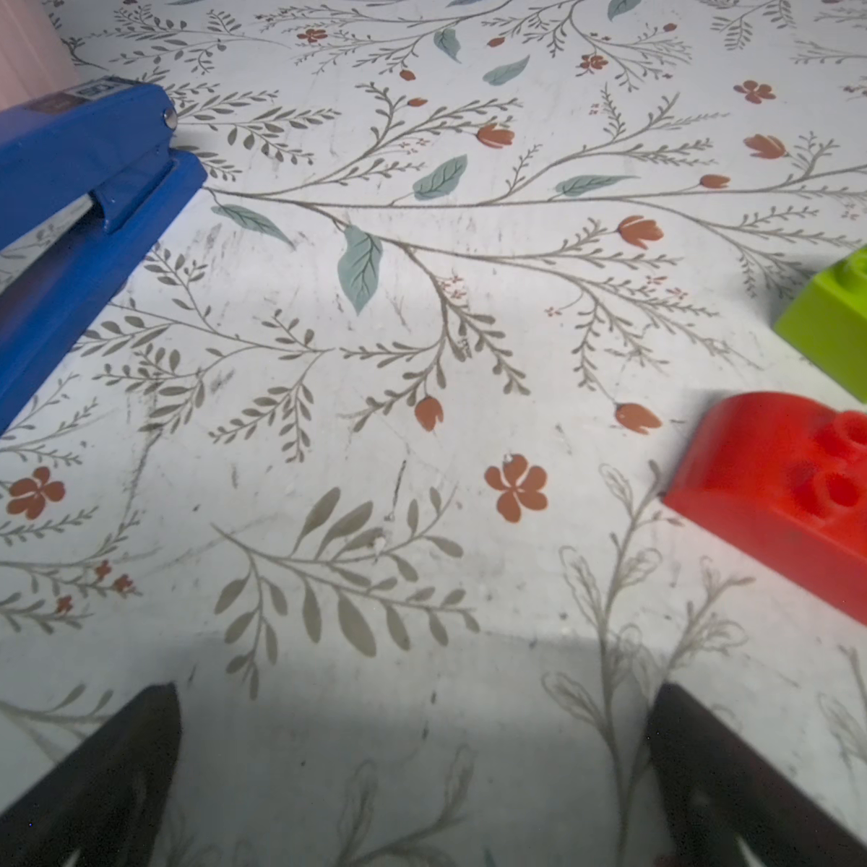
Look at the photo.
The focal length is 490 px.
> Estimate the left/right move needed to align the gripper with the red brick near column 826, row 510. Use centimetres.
right by 8.4
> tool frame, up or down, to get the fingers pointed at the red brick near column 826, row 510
up
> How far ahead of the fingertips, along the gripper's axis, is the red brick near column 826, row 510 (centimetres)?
1.8
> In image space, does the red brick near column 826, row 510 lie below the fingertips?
no
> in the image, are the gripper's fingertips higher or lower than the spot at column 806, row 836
higher
